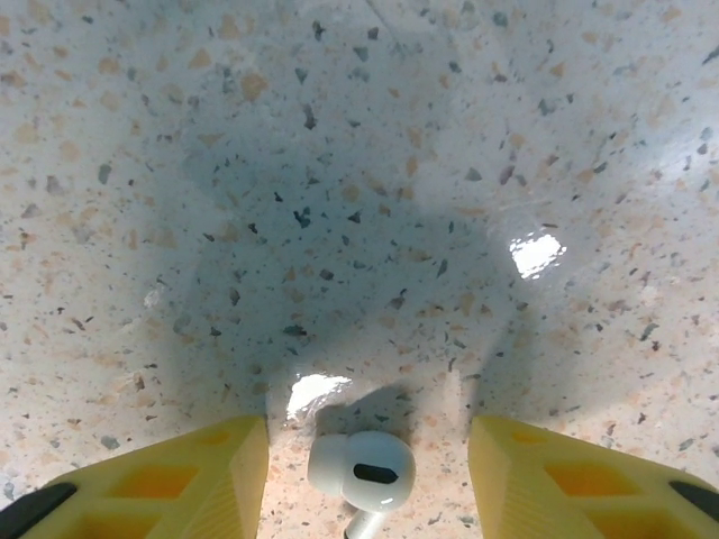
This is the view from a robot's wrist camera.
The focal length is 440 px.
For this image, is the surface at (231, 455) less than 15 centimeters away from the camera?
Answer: yes
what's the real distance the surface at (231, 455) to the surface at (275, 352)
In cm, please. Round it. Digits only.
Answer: 2
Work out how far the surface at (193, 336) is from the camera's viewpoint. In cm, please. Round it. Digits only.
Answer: 9
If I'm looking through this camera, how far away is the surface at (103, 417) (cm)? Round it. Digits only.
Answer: 9
